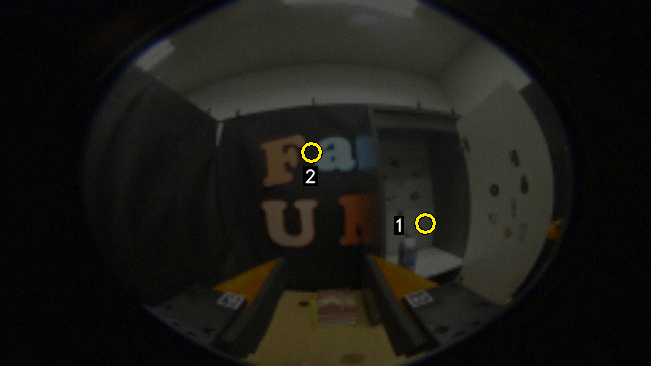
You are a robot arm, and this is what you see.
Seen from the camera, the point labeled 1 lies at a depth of 0.657 m.
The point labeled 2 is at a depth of 0.922 m.
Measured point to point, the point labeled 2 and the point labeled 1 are 0.756 m apart.
